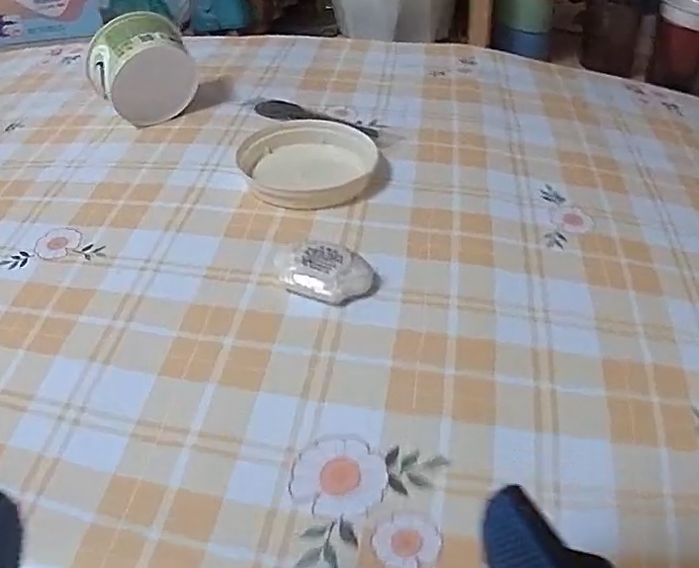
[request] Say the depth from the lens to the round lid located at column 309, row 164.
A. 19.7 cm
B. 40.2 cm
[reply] B
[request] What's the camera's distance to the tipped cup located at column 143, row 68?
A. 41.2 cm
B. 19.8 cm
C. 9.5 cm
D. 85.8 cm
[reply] A
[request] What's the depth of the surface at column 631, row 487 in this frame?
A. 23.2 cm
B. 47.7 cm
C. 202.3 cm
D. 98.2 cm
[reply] A
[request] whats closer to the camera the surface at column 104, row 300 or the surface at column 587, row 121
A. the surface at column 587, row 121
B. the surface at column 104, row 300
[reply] B
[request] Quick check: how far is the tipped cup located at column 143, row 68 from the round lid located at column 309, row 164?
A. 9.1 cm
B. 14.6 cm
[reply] B
